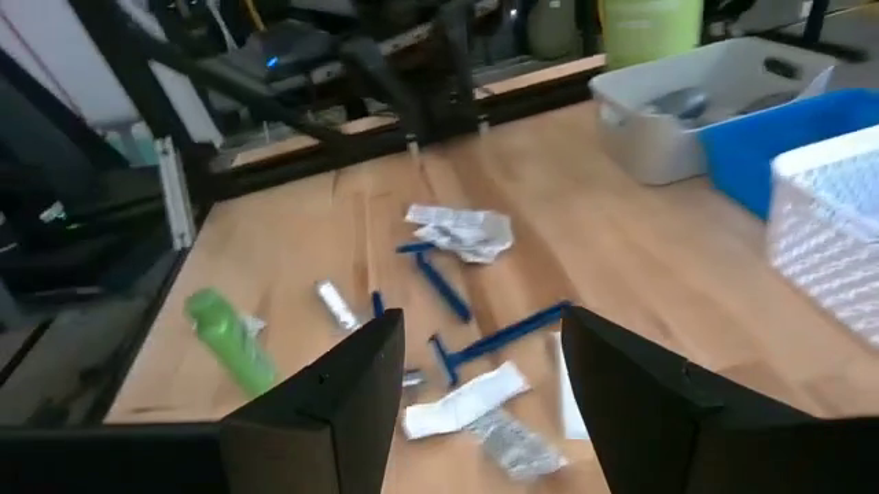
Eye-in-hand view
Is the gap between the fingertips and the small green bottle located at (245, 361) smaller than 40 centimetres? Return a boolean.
true
